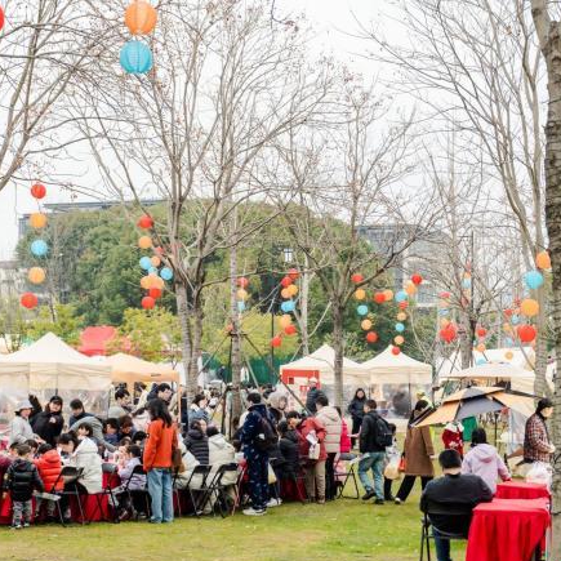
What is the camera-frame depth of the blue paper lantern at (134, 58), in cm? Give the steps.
Edges: (136, 39), (136, 74)
True size parallel to the image plane ~ 32.2 cm
Apparent size = 74 - 39 = 35 px
Focal length ~ 1180 px
Depth = focal length * true size / apparent size = 1180 * 32.2 / 35 = 1085.6 cm
